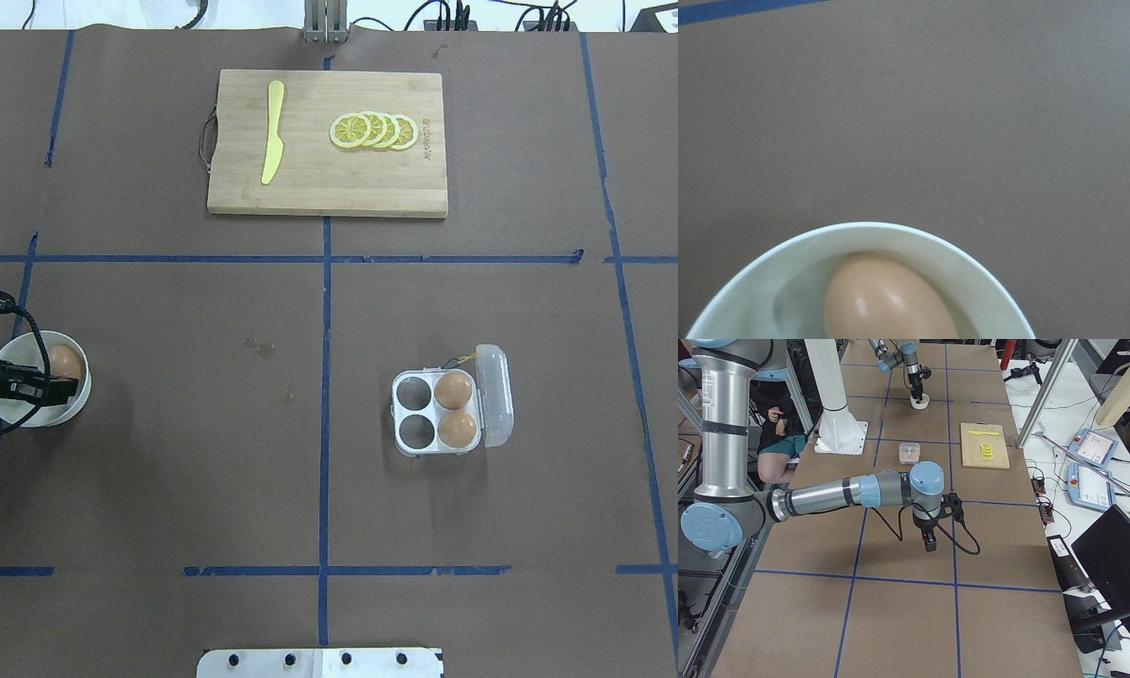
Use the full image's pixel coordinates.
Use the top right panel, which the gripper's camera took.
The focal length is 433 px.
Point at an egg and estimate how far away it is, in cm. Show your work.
Pixel: (891, 319)
Edge pixels: (824, 314), (948, 314)
Size in the image = 948 − 824 = 124 px
Physical size ≈ 4.5 cm
Depth = focal length × physical size / size in the image = 433 × 4.5 / 124 = 15.7 cm
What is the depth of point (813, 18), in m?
0.219
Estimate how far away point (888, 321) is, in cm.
14.6
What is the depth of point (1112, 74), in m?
0.243
